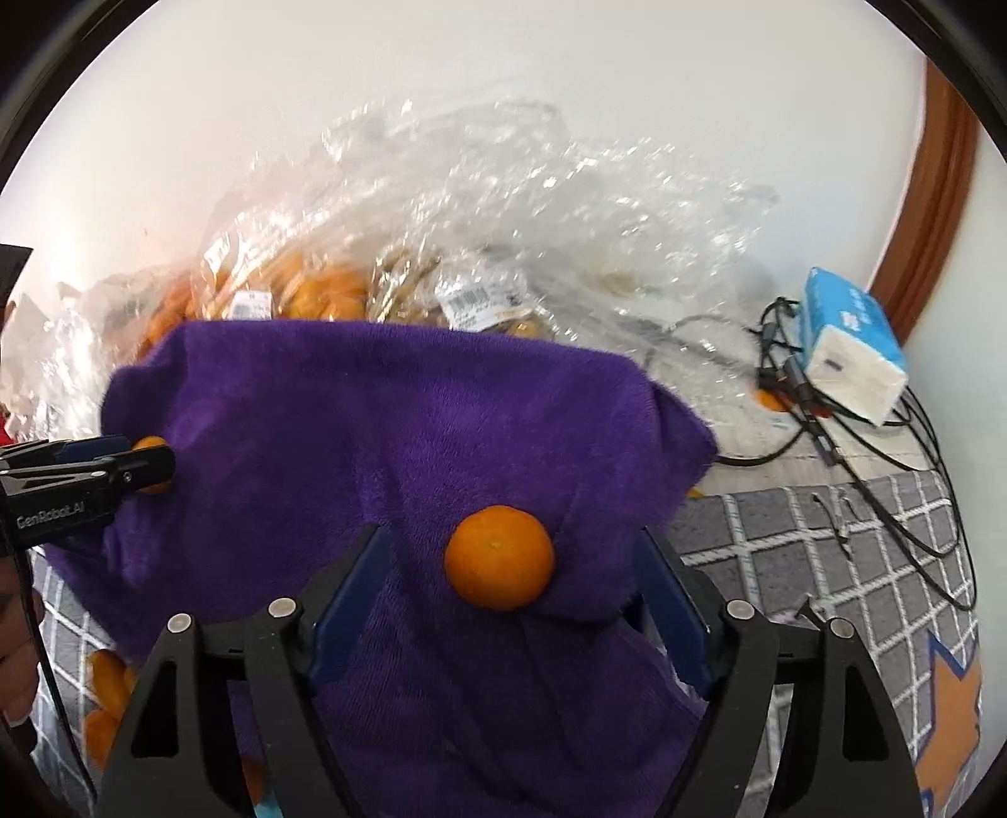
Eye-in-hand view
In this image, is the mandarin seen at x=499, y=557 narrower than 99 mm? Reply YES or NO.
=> YES
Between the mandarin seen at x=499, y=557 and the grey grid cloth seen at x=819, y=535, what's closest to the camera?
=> the mandarin
